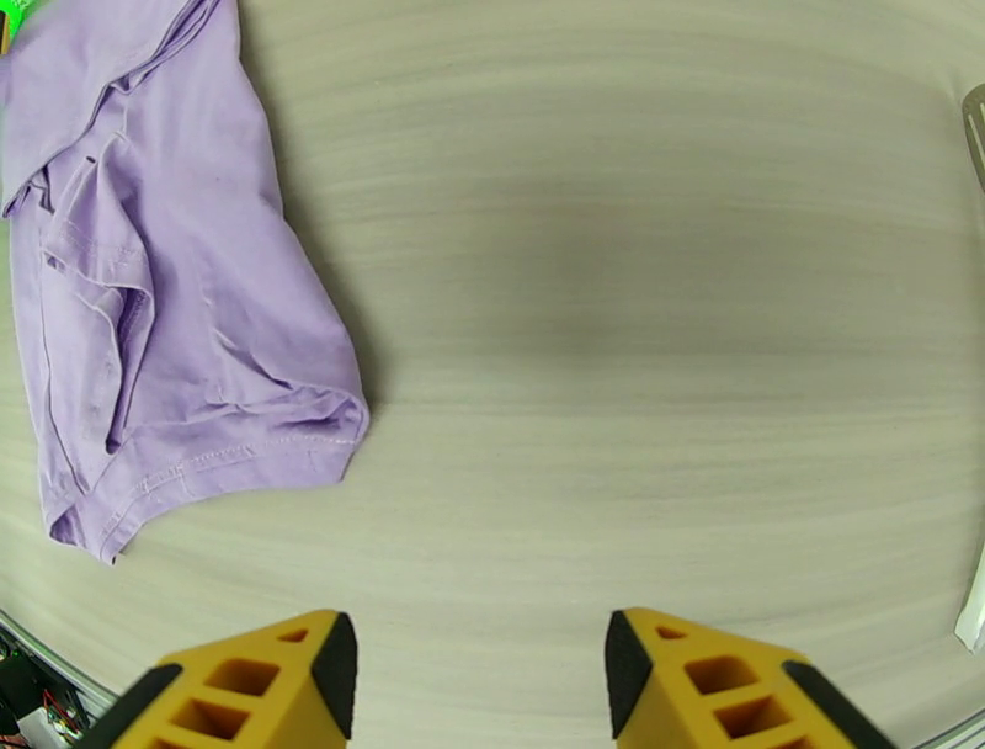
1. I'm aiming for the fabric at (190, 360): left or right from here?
left
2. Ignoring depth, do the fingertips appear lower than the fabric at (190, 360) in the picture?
yes
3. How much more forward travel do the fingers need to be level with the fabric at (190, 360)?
about 5 inches
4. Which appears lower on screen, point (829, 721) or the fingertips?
point (829, 721)
